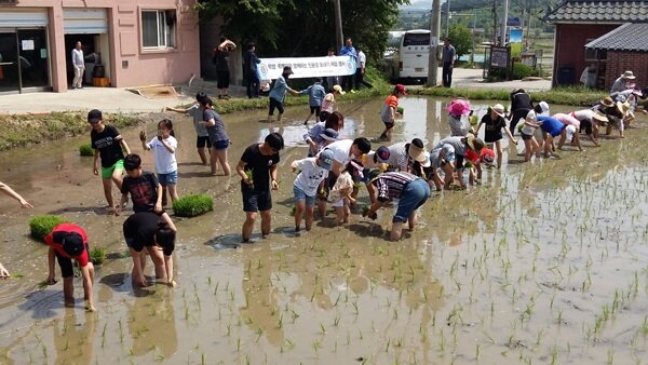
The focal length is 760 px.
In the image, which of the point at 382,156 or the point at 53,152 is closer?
the point at 382,156

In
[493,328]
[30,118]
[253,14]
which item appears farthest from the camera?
[253,14]

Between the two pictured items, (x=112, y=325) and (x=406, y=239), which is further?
(x=406, y=239)

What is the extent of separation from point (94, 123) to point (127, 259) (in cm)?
243

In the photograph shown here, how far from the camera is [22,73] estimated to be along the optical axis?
2136 cm

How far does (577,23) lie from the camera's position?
28.2m

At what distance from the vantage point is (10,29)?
20.7 meters

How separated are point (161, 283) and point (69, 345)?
5.29ft

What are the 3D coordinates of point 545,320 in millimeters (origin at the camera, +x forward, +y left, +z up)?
(7344, -2150, -1334)

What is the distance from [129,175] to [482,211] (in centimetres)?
543

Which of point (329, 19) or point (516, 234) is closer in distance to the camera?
point (516, 234)

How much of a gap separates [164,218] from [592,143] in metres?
11.7

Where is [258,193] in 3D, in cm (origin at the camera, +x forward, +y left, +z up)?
(955, 82, -14)

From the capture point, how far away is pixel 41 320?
24.2 feet

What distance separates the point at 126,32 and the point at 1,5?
4.19 metres

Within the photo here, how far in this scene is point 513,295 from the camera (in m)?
7.99

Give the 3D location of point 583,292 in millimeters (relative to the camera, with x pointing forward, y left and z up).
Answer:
(8086, -2770, -1169)

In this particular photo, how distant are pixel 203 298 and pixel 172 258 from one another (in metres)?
1.14

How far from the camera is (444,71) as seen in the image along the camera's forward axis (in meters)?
27.5

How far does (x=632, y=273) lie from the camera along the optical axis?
866cm

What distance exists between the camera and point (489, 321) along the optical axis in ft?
24.1

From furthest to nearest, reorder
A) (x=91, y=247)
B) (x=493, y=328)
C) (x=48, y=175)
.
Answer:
(x=48, y=175) → (x=91, y=247) → (x=493, y=328)

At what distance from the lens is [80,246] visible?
737 centimetres
